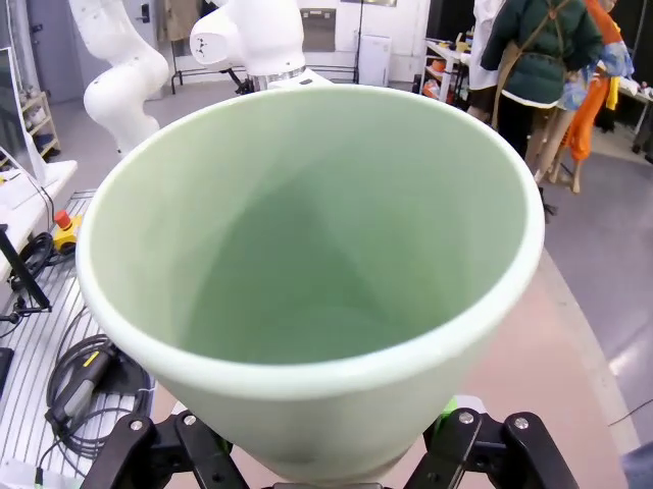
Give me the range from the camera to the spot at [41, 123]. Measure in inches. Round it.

90 in from the camera.

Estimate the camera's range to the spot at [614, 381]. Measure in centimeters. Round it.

Its depth is about 130 cm.

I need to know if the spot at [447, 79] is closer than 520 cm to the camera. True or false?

True.

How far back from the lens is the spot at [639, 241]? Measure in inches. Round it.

Estimated at 81 in.

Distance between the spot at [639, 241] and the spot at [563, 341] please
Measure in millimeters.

That's roughly 2519 mm.

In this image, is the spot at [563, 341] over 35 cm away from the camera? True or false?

True.

